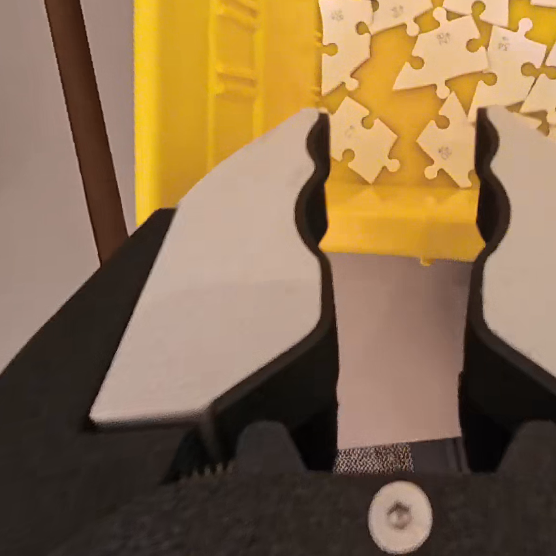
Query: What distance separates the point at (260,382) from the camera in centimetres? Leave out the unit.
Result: 7.2
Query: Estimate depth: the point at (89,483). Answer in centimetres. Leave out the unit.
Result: 6.8
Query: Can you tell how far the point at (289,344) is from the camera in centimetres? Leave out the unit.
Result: 7.5
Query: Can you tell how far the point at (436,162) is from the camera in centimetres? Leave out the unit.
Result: 20.4
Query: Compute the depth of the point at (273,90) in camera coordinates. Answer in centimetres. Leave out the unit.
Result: 18.5
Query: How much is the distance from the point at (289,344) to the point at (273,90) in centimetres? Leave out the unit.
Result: 13.4
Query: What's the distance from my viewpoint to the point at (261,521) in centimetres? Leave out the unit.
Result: 5.7
